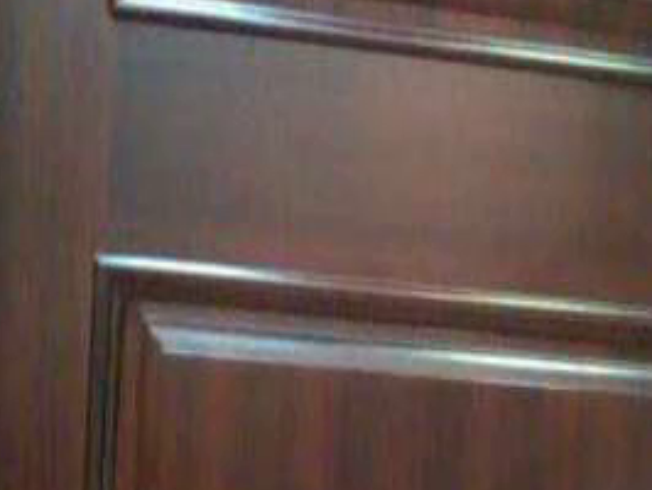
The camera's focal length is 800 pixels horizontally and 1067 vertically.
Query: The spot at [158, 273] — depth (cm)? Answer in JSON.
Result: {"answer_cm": 56}
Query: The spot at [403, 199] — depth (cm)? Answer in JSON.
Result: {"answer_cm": 56}
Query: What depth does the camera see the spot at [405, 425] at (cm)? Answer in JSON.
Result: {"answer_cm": 54}
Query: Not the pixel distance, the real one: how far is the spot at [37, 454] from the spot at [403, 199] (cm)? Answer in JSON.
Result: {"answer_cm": 27}
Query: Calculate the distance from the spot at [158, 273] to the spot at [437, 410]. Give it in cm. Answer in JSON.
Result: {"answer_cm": 20}
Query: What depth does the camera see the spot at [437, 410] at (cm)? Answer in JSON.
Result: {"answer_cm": 54}
